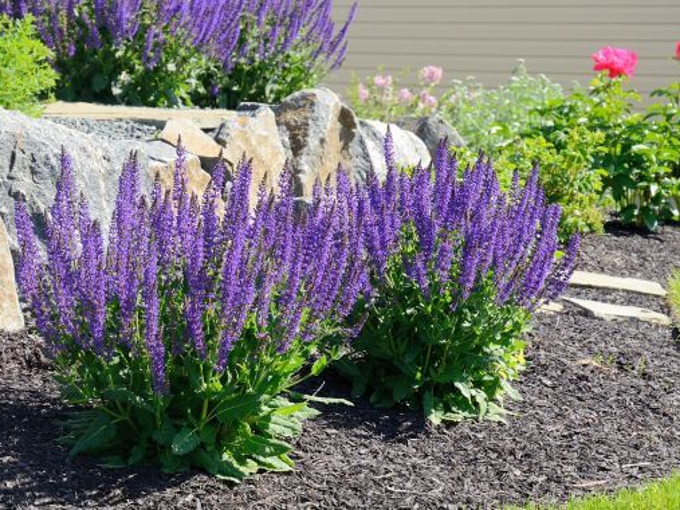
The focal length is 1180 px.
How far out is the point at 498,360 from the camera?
14.5 feet

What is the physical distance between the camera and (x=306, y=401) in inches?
156

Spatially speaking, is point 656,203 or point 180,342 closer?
point 180,342

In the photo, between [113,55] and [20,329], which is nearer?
[20,329]

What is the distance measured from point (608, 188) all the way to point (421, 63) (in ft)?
14.6

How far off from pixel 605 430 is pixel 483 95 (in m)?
6.37

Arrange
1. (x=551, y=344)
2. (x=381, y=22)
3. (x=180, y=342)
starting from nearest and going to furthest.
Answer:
(x=180, y=342) → (x=551, y=344) → (x=381, y=22)

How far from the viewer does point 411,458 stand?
4064mm

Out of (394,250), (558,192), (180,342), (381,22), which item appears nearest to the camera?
(180,342)

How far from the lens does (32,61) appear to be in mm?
6180

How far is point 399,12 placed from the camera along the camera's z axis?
1226 cm

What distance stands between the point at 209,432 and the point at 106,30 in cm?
437

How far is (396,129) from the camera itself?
7.55 metres

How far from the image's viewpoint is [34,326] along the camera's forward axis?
4611 millimetres

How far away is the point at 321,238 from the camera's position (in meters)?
3.84

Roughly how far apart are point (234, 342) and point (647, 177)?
5268 millimetres

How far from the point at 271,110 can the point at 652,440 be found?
306 centimetres

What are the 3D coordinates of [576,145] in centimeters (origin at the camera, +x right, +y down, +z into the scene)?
(153, -71, 762)

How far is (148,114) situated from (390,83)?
16.3 ft

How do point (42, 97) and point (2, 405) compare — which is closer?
point (2, 405)

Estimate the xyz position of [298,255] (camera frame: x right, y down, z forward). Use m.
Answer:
(-0.13, 0.00, 3.64)

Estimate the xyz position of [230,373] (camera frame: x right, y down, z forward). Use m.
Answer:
(-0.33, 0.35, 3.52)

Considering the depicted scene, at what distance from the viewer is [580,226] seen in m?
6.87
